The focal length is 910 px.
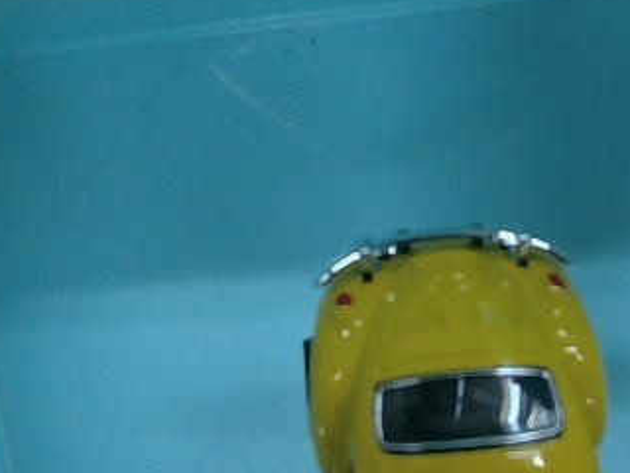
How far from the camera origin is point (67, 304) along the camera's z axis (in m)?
0.237

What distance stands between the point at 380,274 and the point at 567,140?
70mm

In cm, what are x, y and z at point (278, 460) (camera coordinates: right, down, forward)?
(-0.9, 5.6, 23.1)

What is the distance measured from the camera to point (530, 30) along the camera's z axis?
0.189 meters

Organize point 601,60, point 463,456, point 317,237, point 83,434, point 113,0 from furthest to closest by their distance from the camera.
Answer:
point 83,434 > point 317,237 > point 601,60 > point 113,0 > point 463,456

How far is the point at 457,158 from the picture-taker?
19.9 cm

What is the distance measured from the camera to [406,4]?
19.4 cm

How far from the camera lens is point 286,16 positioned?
0.202 m

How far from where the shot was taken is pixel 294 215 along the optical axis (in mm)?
213

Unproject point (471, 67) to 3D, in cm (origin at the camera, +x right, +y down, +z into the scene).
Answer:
(3.4, -3.6, 19.4)

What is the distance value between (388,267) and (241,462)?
0.352 ft

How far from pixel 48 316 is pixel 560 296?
145 mm

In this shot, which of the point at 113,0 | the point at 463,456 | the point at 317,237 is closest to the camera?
the point at 463,456

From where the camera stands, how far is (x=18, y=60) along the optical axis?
0.224 metres

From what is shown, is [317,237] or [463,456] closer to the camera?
[463,456]

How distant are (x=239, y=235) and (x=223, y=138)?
2.3cm

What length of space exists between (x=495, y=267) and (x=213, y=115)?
93mm

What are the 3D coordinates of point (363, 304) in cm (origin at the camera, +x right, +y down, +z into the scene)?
(0.8, 1.1, 14.2)

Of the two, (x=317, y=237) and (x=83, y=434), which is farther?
(x=83, y=434)

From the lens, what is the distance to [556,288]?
14.3 cm

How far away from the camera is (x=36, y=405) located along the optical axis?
0.813 ft

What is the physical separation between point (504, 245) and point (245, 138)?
0.082m
